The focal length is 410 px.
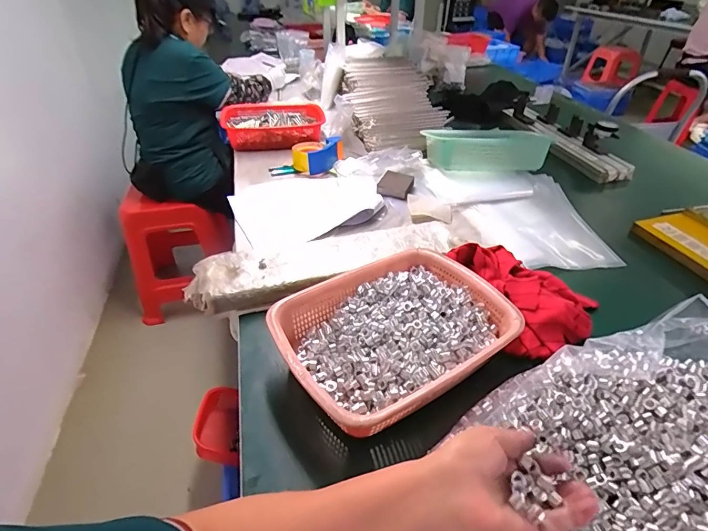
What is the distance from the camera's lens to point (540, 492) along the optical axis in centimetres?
34.4

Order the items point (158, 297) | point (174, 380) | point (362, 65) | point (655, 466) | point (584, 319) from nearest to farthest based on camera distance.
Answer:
1. point (655, 466)
2. point (584, 319)
3. point (362, 65)
4. point (158, 297)
5. point (174, 380)

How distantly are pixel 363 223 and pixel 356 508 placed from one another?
0.585 m

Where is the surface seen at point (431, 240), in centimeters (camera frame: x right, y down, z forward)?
(13.8, -4.6, 72.7)

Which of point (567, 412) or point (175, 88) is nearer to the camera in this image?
point (567, 412)

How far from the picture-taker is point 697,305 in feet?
1.355

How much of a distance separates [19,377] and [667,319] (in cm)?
169.5

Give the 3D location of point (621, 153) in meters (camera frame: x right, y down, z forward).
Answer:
(0.664, -0.278, 1.007)

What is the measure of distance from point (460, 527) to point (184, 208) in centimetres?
130.8

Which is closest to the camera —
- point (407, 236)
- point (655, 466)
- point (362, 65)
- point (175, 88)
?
point (655, 466)

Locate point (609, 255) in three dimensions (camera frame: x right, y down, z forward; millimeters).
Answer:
(467, -18, 742)

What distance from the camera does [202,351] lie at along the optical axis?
5.412 feet

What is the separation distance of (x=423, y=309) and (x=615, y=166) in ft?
2.402

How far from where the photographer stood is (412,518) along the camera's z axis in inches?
11.78

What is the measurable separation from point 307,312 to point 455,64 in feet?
4.207

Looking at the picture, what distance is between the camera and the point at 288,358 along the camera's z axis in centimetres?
45.5

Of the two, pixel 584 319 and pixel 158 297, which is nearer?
pixel 584 319

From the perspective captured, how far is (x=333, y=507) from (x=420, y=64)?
5.189 ft

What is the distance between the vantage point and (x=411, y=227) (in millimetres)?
753

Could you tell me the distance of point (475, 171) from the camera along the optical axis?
94.7cm

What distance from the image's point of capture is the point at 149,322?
5.130ft

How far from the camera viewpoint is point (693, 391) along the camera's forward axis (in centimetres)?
43.4
